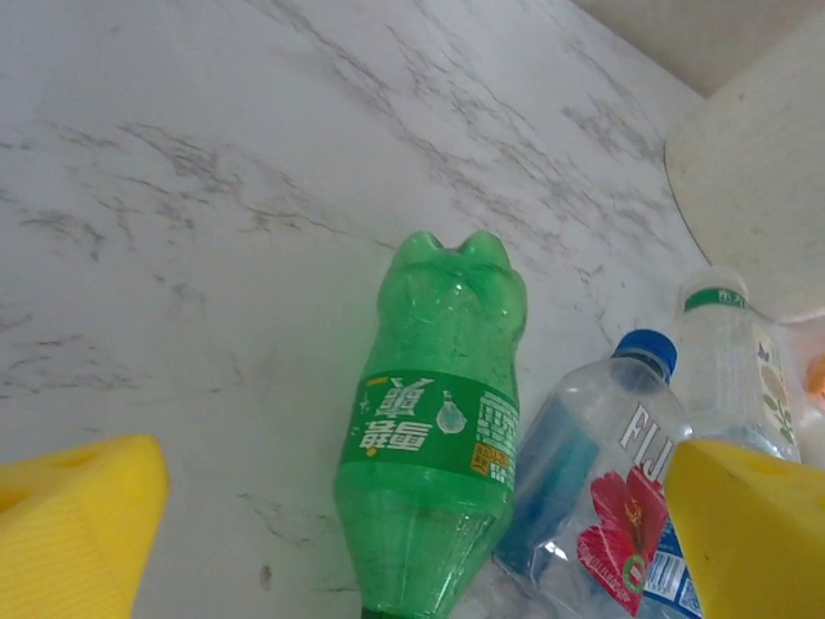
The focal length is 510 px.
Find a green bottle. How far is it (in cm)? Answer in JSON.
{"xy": [432, 440], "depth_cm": 15.2}
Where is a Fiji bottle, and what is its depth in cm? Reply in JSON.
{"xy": [605, 489], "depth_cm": 18.8}
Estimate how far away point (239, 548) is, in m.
0.17
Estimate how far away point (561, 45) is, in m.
0.43
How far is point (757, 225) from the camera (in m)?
0.39
